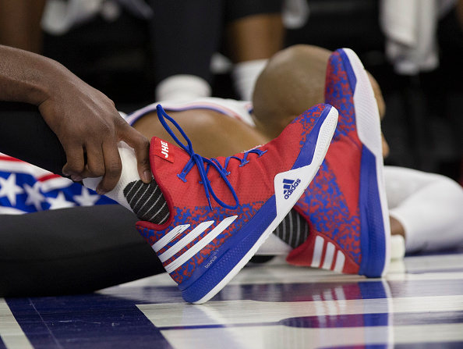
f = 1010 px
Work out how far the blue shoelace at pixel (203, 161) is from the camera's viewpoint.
Approx. 1.3 metres.
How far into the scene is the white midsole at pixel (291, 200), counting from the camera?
Approx. 1.3 metres.
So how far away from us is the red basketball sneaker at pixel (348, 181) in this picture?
Approx. 1.4 metres.
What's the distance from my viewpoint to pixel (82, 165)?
Approx. 1.2 metres.
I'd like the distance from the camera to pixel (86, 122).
Approx. 1.2 metres.
